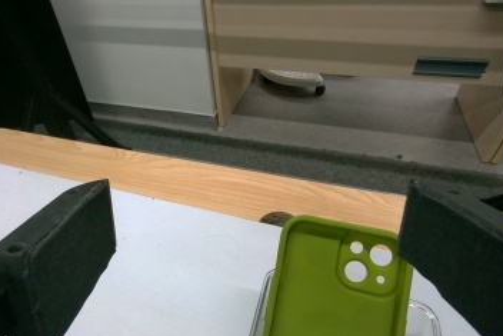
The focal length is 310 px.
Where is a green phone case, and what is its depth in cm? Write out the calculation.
Position in the image: (330, 306)
Edge pixels: (273, 277), (408, 294)
Span in the image = sqrt((408 - 273)^2 + (294 - 277)^2) = 136 px
True span: about 7.6 cm
Depth = focal length * true span / span in the image = 310 * 7.6 / 136 = 17.3 cm
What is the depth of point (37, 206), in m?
0.373
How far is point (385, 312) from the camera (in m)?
0.180
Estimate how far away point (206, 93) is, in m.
1.487
